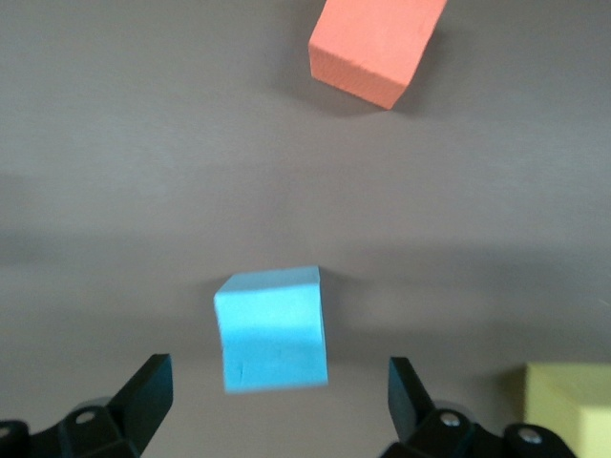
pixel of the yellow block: column 573, row 409
